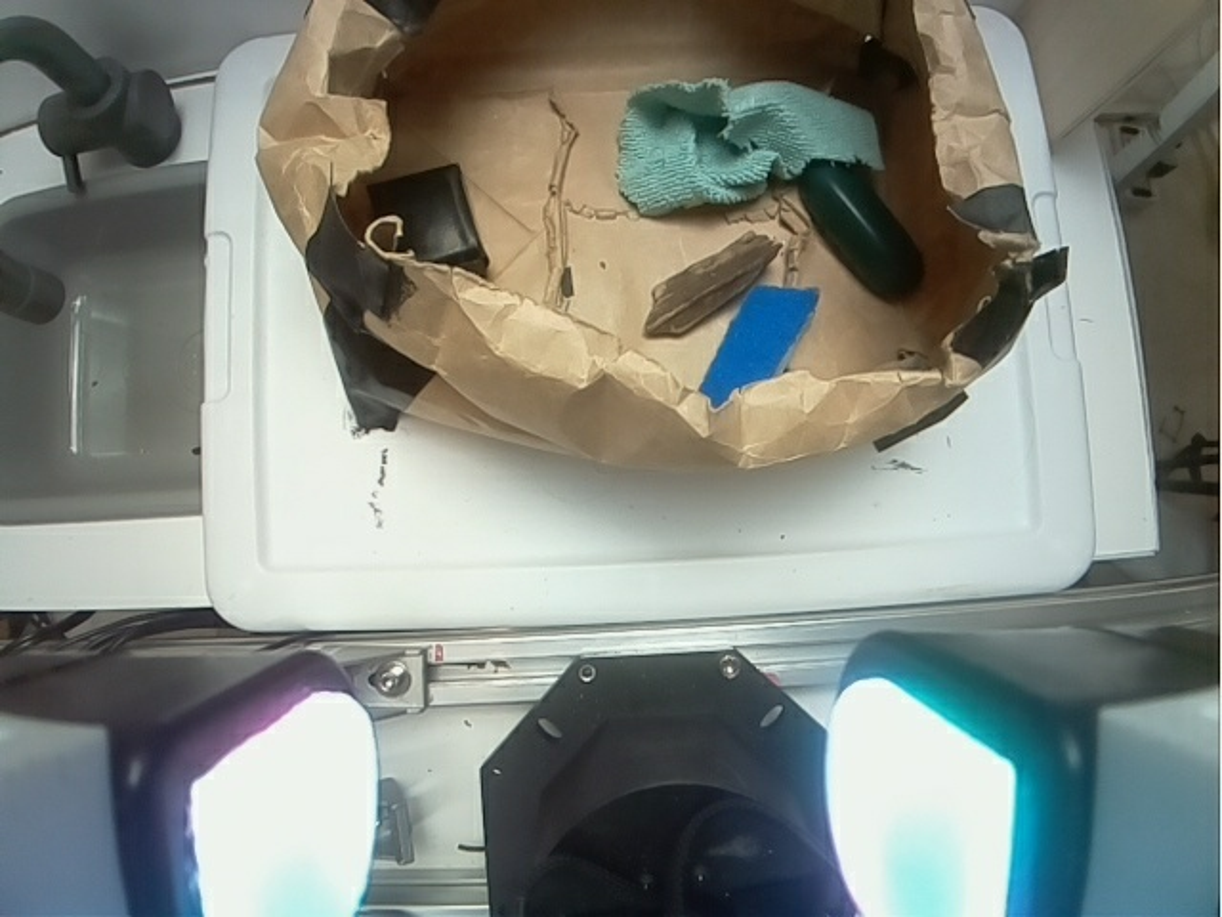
Operator: Please work out how wide the blue cloth seen at (707, 142) is.
A. 1.7 centimeters
B. 2.8 centimeters
C. 4.5 centimeters
D. 7.2 centimeters
Robot: C.
Operator: Guess how far the blue cloth seen at (707, 142) is from the lens.
A. 27.5 centimeters
B. 18.4 centimeters
Robot: A.
Operator: Measure longest side of the blue cloth seen at (707, 142).
A. 11.1 centimeters
B. 16.3 centimeters
Robot: A.
